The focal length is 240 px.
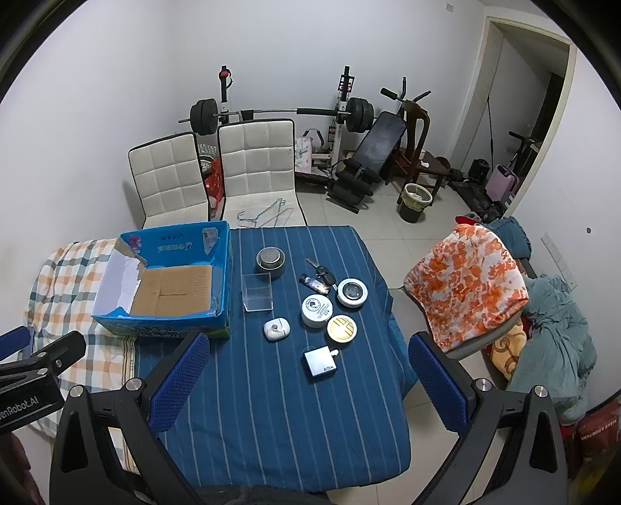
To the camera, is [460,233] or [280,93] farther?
[280,93]

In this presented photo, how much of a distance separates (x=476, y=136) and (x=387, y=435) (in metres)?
3.262

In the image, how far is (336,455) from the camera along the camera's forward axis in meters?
0.354

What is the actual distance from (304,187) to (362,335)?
180.5cm

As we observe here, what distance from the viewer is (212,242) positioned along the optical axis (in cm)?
57.7

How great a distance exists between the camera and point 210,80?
1497mm

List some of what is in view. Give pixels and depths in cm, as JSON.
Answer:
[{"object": "open blue cardboard box", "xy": [171, 284], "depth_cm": 56.0}, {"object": "white jar", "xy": [317, 310], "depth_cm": 51.8}, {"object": "orange floral cover", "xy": [472, 286], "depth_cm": 65.4}, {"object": "white earbud case", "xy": [276, 328], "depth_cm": 50.2}, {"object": "metal tin", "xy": [271, 262], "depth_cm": 56.8}, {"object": "black-and-white round tin", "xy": [351, 293], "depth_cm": 56.3}]

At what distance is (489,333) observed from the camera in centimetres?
54.9

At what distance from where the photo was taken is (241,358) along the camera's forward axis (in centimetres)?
46.8

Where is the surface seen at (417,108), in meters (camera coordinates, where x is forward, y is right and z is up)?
(1.406, 0.835, 1.189)

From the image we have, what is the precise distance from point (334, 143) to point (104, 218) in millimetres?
1950

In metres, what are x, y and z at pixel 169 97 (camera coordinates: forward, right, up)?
(1.384, -1.157, 1.386)

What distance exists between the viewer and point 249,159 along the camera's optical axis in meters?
1.159

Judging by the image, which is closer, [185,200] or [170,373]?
[170,373]

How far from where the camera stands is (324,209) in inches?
75.90

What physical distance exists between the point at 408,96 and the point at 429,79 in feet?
1.078

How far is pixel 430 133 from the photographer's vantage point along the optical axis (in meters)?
2.162

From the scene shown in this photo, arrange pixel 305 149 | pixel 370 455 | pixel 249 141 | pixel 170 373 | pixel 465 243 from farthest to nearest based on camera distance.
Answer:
pixel 305 149
pixel 249 141
pixel 465 243
pixel 370 455
pixel 170 373
